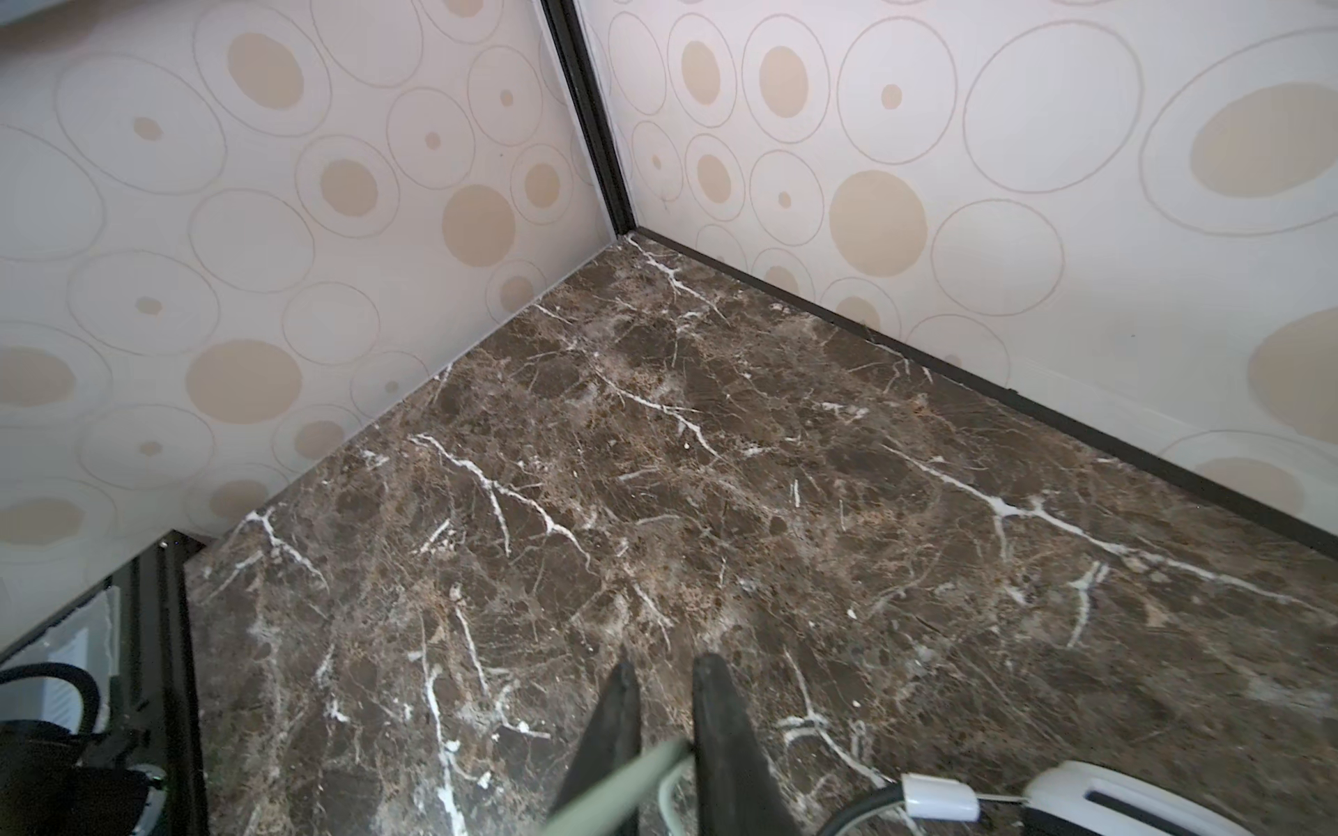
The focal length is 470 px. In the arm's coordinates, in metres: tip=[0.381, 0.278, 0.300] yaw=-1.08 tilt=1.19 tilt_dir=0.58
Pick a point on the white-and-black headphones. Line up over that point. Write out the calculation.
White-and-black headphones: at (1086, 796)
Going straight down, the gripper lands at: (754, 793)
Error right in the picture ≈ 0.159 m
Error up in the picture ≈ -0.009 m
Picture right, in the arm's axes = (cos(yaw), sin(yaw)) = (cos(-1.08), sin(-1.08)) = (0.471, -0.882)
Picture up, in the arm's axes = (-sin(yaw), cos(yaw)) = (0.882, 0.471)
Move = error right × picture right + error up × picture up = 0.159 × (0.471, -0.882) + (-0.009) × (0.882, 0.471) = (0.067, -0.144) m
Target = tip + move = (0.381, 0.278) + (0.067, -0.144) = (0.448, 0.134) m
Distance to move = √(0.067² + (-0.144)²) = 0.159 m
Lined up before moving (within 0.02 m)? 0.159 ≥ 0.02, so no
